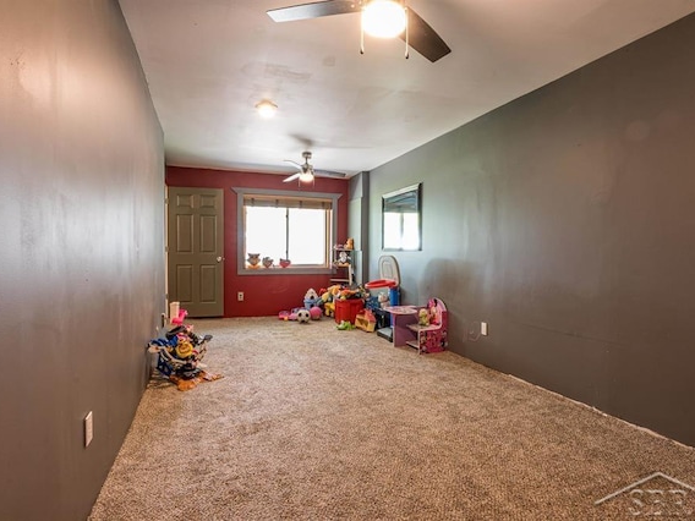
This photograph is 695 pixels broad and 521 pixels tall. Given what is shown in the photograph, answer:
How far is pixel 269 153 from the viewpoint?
205 inches

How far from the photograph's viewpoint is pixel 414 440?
215 cm

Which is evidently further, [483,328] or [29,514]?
[483,328]

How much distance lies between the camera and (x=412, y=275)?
4988mm

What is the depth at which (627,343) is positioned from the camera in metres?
2.46

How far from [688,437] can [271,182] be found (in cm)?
575

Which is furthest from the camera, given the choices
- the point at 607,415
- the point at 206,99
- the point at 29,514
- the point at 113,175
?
the point at 206,99

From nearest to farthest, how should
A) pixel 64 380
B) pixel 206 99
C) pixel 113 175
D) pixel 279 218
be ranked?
pixel 64 380
pixel 113 175
pixel 206 99
pixel 279 218

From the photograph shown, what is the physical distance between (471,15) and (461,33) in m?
0.19

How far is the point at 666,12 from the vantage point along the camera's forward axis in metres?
2.13

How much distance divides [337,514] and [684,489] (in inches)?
62.7

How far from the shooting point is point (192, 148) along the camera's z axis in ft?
16.4

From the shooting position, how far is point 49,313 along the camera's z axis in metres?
1.15

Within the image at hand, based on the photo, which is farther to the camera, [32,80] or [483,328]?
[483,328]

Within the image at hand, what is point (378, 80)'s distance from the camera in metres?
2.99

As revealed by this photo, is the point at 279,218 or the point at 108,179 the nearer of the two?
the point at 108,179

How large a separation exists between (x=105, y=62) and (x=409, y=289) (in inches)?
159

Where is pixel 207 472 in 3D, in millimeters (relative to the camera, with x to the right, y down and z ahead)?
(-673, 1018, 1839)

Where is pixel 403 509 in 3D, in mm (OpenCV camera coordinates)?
(228, 1024, 1580)

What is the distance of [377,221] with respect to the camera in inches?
236

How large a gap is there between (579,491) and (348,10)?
242 cm

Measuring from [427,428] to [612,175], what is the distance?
2047mm

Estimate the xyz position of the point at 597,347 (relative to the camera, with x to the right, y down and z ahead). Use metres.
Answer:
(1.72, 0.60, 2.64)
